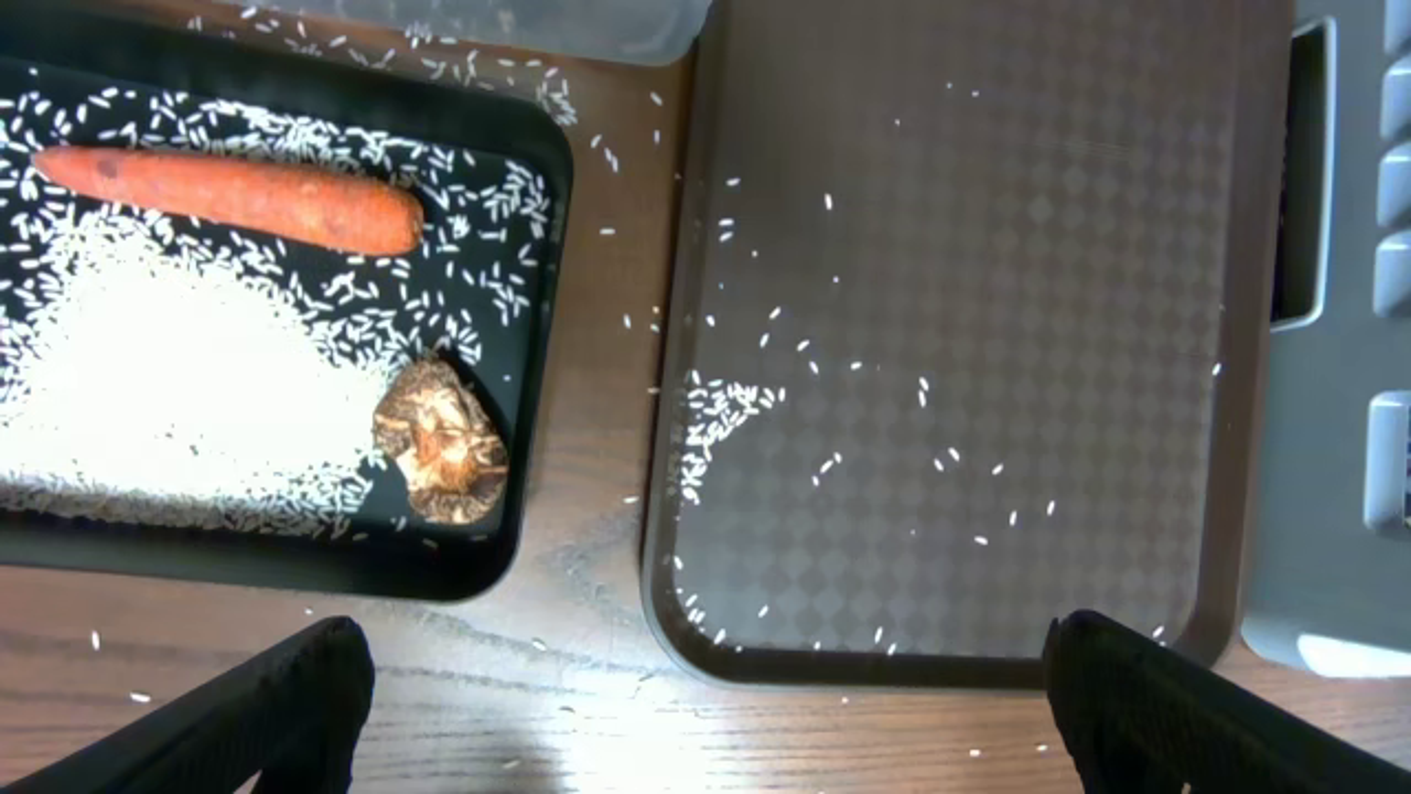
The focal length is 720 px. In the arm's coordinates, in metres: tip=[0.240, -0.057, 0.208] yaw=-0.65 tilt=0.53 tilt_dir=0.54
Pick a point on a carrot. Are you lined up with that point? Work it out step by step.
Carrot: pixel (345, 212)
Going straight down, the gripper lands at: (600, 490)
Gap right in the image ≈ -0.096 m
Gap up in the image ≈ 0.105 m
Image right, in the arm's axes = (cos(yaw), sin(yaw)) = (cos(-0.65), sin(-0.65)) = (0.796, -0.605)
Image up, in the arm's axes = (-sin(yaw), cos(yaw)) = (0.605, 0.796)
Move = gap right * image right + gap up * image up = -0.096 * (0.796, -0.605) + 0.105 * (0.605, 0.796) = (-0.013, 0.142) m
New position = tip + move = (0.240, -0.057) + (-0.013, 0.142) = (0.227, 0.085) m
Length of the move = sqrt((-0.013)^2 + 0.142^2) = 0.143 m
Lined up (within 0.02 m)? 0.143 >= 0.02, so no
